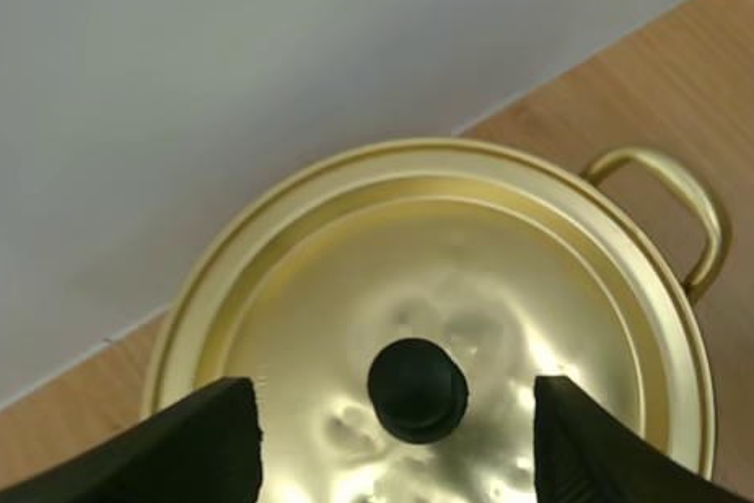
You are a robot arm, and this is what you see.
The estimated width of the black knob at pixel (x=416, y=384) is 30 mm.
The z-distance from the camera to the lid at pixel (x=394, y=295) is 206 mm.
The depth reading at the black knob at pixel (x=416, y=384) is 169 mm.
